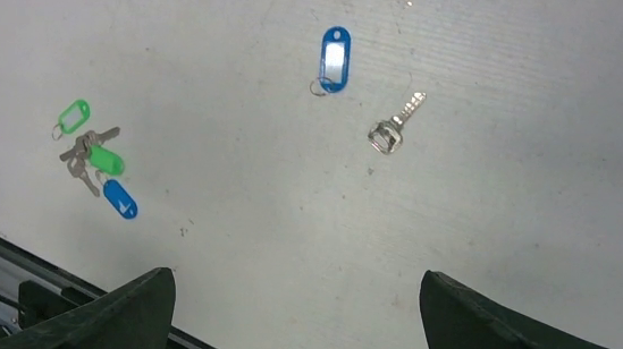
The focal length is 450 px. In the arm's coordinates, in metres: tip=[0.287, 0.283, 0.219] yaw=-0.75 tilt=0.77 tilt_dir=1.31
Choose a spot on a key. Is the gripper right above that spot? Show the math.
Key: pixel (387, 138)
Going straight down, the gripper lands at: (416, 195)
Offset right in the image ≈ -0.025 m
Offset up in the image ≈ 0.043 m
Image right, in the arm's axes = (cos(yaw), sin(yaw)) = (cos(-0.75), sin(-0.75)) = (0.732, -0.682)
Image up, in the arm's axes = (-sin(yaw), cos(yaw)) = (0.682, 0.732)
Move = offset right × image right + offset up × image up = -0.025 × (0.732, -0.682) + 0.043 × (0.682, 0.732) = (0.011, 0.049) m
New position = tip + move = (0.287, 0.283) + (0.011, 0.049) = (0.298, 0.332) m
Distance to move = √(0.011² + 0.049²) = 0.050 m
Lined up (within 0.02 m)? 0.050 ≥ 0.02, so no
